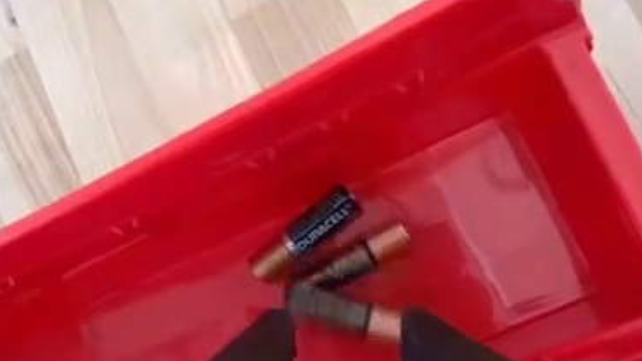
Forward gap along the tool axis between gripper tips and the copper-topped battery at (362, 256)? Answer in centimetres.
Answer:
11.0 cm
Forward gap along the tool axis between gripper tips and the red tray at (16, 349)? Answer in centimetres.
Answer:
12.6 cm
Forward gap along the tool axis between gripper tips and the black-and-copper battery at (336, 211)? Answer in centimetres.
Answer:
11.4 cm
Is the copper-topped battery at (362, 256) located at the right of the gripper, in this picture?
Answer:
yep
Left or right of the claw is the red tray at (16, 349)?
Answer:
left
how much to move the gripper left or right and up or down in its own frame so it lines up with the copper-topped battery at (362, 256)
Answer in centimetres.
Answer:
1.5 cm right; 2.9 cm down
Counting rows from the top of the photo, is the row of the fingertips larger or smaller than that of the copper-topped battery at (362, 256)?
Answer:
larger
